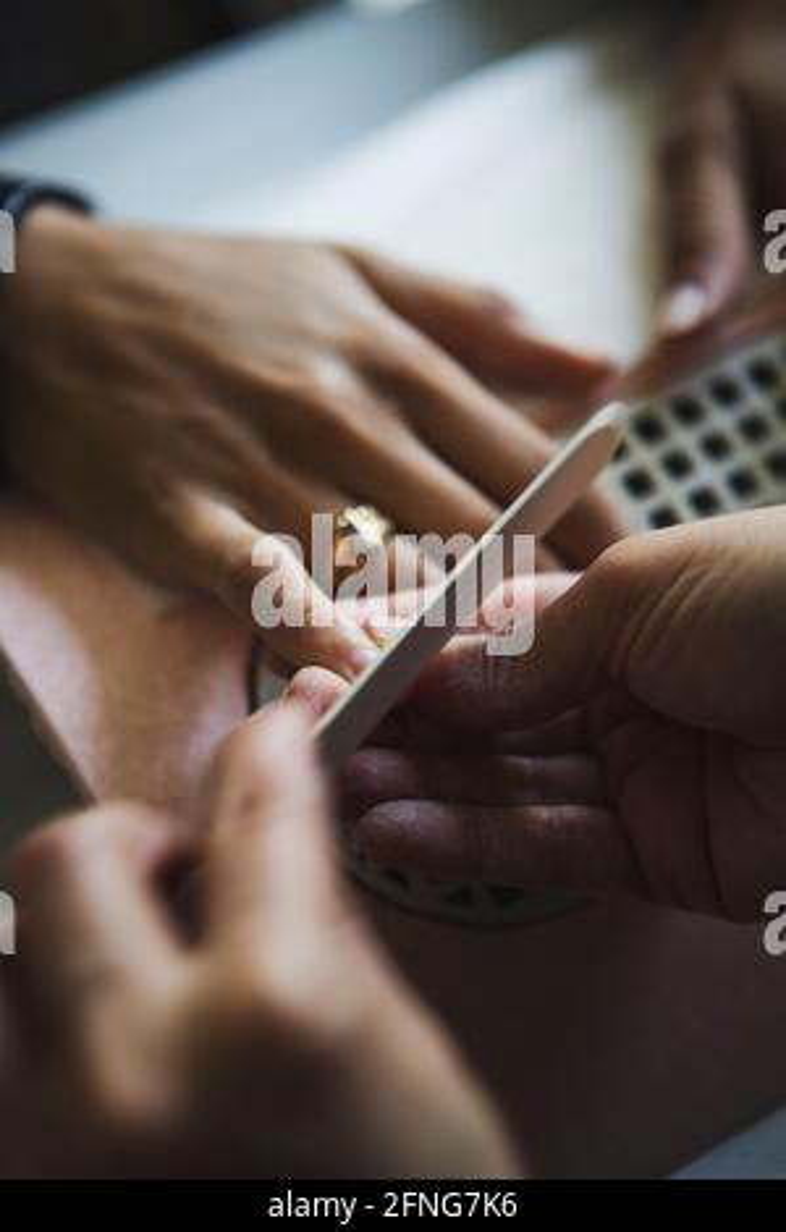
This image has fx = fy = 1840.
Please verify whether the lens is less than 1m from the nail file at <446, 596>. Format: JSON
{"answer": true}
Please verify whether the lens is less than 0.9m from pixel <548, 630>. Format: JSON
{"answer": true}
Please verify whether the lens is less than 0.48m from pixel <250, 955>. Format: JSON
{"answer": true}
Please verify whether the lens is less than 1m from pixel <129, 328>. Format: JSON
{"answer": true}
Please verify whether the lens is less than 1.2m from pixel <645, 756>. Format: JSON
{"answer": true}
